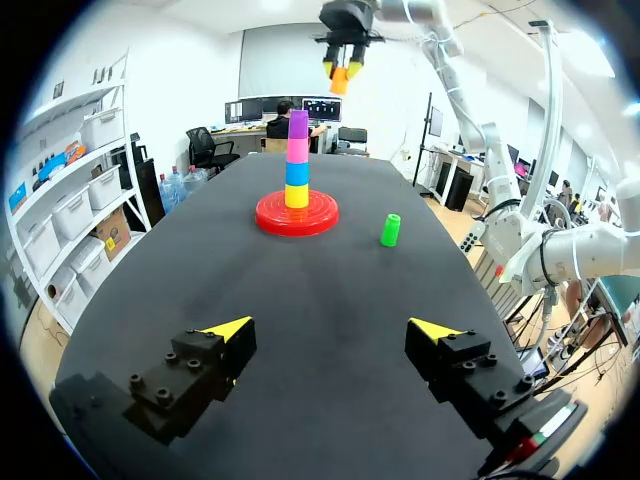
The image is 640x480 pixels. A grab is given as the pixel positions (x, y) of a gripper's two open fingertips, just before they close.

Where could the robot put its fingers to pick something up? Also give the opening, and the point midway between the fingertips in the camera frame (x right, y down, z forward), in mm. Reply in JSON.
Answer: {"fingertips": [[373, 227], [407, 238]], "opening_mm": 64, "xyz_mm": [106, -20, 359]}

